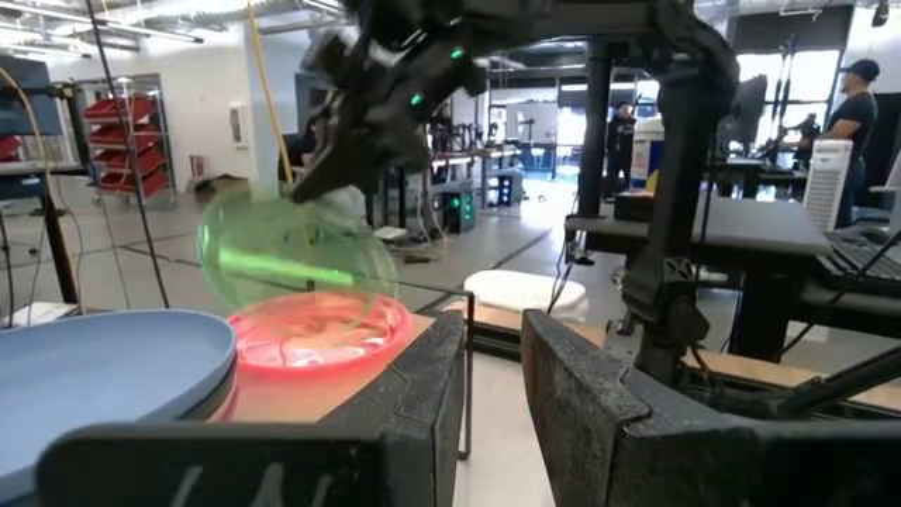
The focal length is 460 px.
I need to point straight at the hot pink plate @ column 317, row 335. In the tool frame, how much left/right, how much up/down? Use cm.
left 13.2 centimetres, down 14.7 centimetres
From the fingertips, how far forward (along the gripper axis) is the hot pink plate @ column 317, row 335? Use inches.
approx. 10.2 inches
